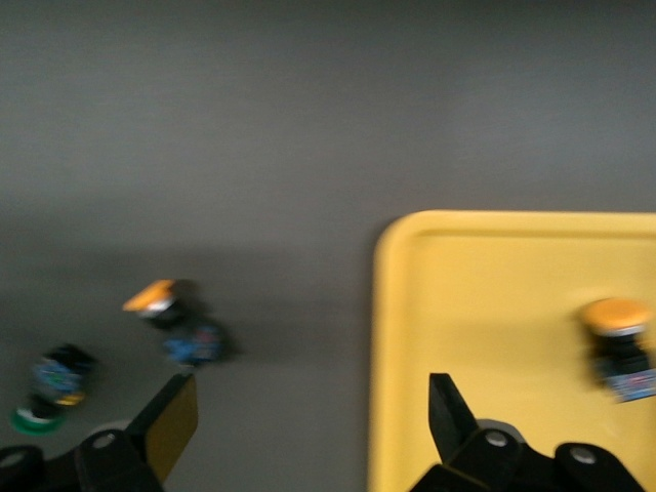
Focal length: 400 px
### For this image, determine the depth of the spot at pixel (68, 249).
about 0.362 metres

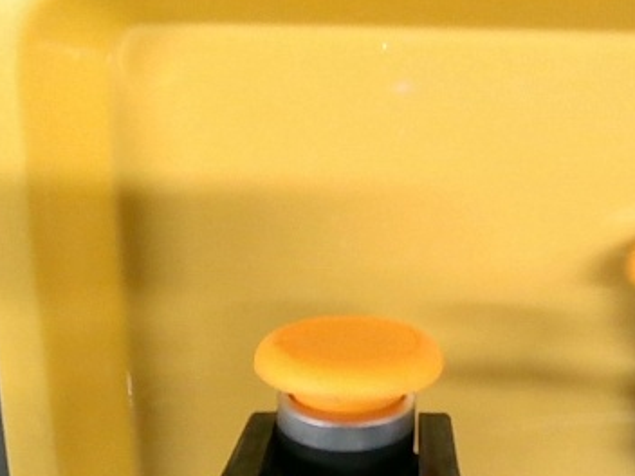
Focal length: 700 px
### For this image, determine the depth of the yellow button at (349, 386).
about 0.136 metres

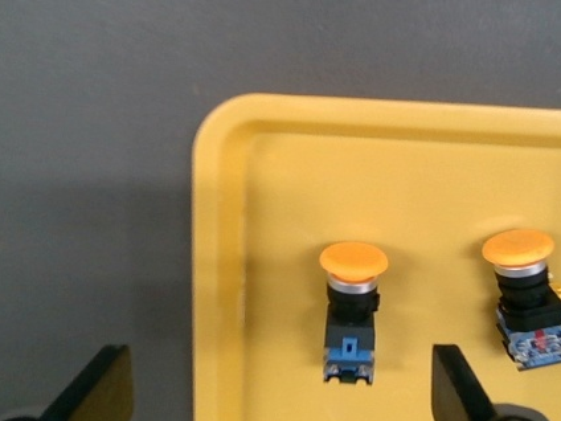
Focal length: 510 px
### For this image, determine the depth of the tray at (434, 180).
about 0.306 metres

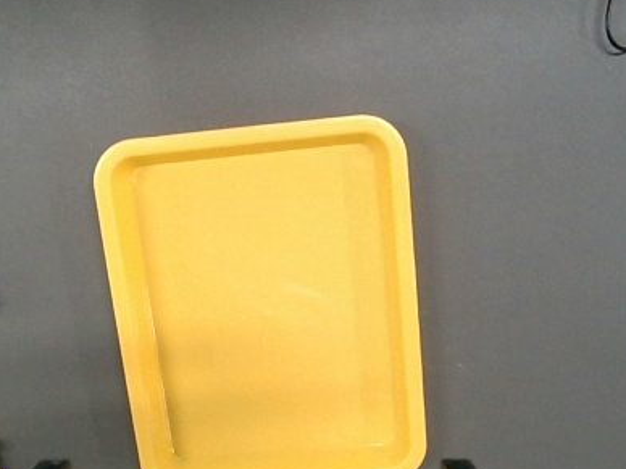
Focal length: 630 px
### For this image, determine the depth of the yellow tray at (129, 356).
about 0.553 metres

